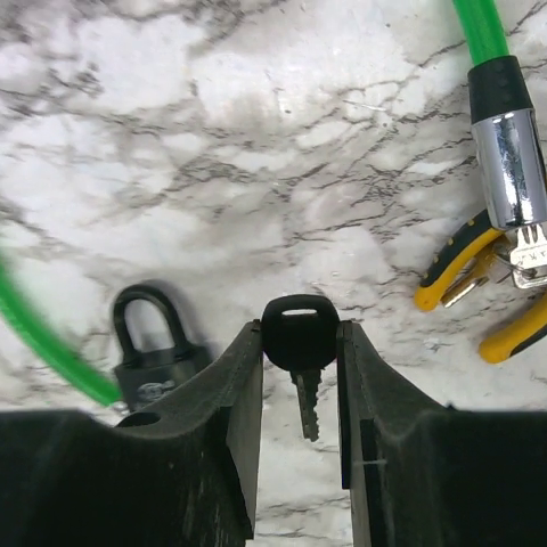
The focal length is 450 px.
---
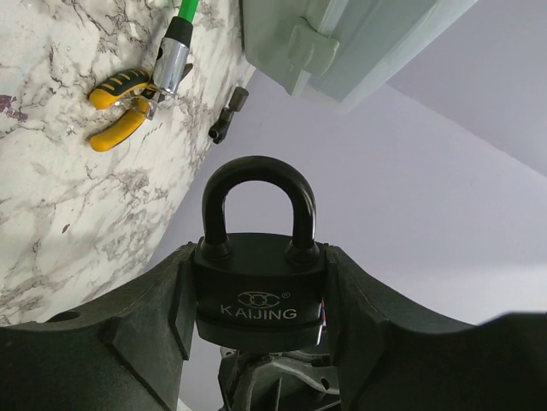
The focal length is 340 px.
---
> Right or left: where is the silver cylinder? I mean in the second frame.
left
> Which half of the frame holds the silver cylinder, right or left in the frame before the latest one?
right
